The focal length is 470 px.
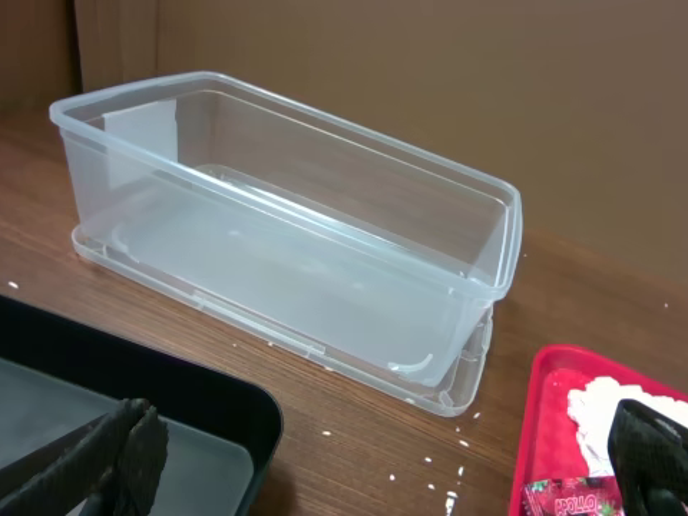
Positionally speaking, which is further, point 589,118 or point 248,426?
point 589,118

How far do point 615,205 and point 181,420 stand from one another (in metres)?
0.526

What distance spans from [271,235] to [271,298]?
0.065 meters

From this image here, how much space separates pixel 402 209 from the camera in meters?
0.456

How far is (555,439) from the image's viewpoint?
0.310 m

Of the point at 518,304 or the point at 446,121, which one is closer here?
the point at 518,304

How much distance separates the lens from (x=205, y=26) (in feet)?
2.103

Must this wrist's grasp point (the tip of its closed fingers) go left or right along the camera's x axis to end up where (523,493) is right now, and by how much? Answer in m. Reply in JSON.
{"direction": "right", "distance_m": 0.094}

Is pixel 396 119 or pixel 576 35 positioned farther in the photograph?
pixel 396 119

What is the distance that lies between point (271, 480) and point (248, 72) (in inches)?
21.67

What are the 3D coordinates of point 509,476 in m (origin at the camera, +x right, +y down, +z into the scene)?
(0.104, 0.138, 0.282)

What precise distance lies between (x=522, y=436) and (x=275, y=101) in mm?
360

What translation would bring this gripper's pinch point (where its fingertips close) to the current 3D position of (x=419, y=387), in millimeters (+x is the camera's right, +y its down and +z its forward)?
(45, 57, 227)

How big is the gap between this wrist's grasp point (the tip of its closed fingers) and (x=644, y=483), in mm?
49

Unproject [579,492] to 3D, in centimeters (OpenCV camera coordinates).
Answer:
(13.4, 13.4, 25.1)

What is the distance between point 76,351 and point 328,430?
0.147 metres

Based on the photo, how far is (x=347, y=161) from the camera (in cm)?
45.4

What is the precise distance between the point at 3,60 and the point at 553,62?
1.974 feet

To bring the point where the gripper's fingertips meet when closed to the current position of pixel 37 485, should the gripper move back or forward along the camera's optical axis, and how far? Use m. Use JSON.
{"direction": "back", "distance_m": 0.028}

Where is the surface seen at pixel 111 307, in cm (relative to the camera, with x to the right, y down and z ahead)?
(-15.8, 3.4, 33.1)

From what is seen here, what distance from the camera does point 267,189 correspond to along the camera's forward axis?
50.1cm

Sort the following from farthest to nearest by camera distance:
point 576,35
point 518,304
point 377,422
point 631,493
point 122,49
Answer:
point 122,49 > point 576,35 > point 518,304 > point 377,422 > point 631,493

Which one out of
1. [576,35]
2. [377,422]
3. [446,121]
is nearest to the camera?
[377,422]

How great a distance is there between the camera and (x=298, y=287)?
0.316 m

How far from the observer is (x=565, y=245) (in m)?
0.568

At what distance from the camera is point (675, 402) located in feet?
1.088

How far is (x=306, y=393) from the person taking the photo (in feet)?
1.001
